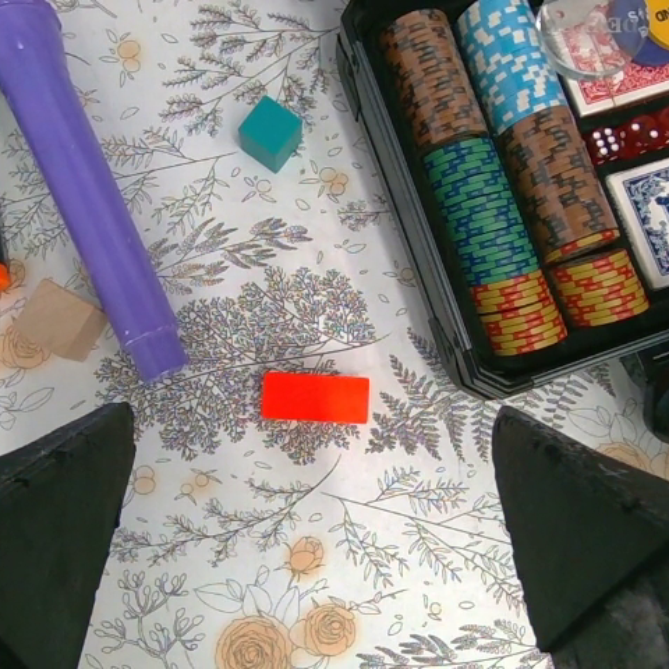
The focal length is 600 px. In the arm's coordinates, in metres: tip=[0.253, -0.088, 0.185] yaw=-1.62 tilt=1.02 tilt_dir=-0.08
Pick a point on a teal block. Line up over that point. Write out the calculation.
Teal block: at (271, 128)
Where the gripper would land: (298, 423)
Offset right in the image: about -0.015 m
Offset up in the image: about 0.152 m
Image right, in the arm's axes = (cos(yaw), sin(yaw)) = (cos(-1.62), sin(-1.62)) = (-0.049, -0.999)
Image up, in the arm's axes = (-sin(yaw), cos(yaw)) = (0.999, -0.049)
Move = offset right * image right + offset up * image up = -0.015 * (-0.049, -0.999) + 0.152 * (0.999, -0.049) = (0.153, 0.008) m
Goal = tip + move = (0.253, -0.088) + (0.153, 0.008) = (0.406, -0.080) m
Length of the move = sqrt(0.153^2 + 0.008^2) = 0.153 m
Lined up to begin with (within 0.02 m)? 0.153 >= 0.02, so no
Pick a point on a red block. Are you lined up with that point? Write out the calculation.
Red block: at (315, 397)
Where the gripper would land: (298, 423)
Offset right in the image: about 0.009 m
Offset up in the image: about 0.012 m
Image right, in the arm's axes = (cos(yaw), sin(yaw)) = (cos(-1.62), sin(-1.62)) = (-0.049, -0.999)
Image up, in the arm's axes = (-sin(yaw), cos(yaw)) = (0.999, -0.049)
Move = offset right * image right + offset up * image up = 0.009 * (-0.049, -0.999) + 0.012 * (0.999, -0.049) = (0.012, -0.010) m
Goal = tip + move = (0.253, -0.088) + (0.012, -0.010) = (0.265, -0.098) m
Length of the move = sqrt(0.012^2 + (-0.010)^2) = 0.016 m
Lined up (within 0.02 m)? 0.016 < 0.02, so yes
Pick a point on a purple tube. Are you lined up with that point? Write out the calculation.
Purple tube: at (11, 34)
Where the gripper would land: (298, 423)
Offset right in the image: about -0.145 m
Offset up in the image: about 0.191 m
Image right, in the arm's axes = (cos(yaw), sin(yaw)) = (cos(-1.62), sin(-1.62)) = (-0.049, -0.999)
Image up, in the arm's axes = (-sin(yaw), cos(yaw)) = (0.999, -0.049)
Move = offset right * image right + offset up * image up = -0.145 * (-0.049, -0.999) + 0.191 * (0.999, -0.049) = (0.198, 0.135) m
Goal = tip + move = (0.253, -0.088) + (0.198, 0.135) = (0.451, 0.047) m
Length of the move = sqrt(0.198^2 + 0.135^2) = 0.240 m
Lined up (within 0.02 m)? 0.240 >= 0.02, so no
